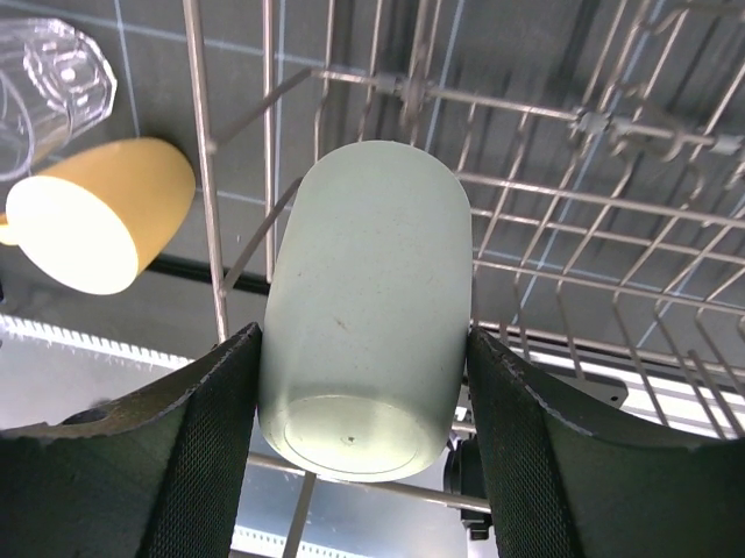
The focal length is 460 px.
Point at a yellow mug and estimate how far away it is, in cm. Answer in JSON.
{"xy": [94, 217], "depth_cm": 26.0}
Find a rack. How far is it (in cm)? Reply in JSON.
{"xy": [617, 127], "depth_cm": 24.0}
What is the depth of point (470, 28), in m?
0.263
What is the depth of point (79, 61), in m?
0.304
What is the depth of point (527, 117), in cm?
28.7
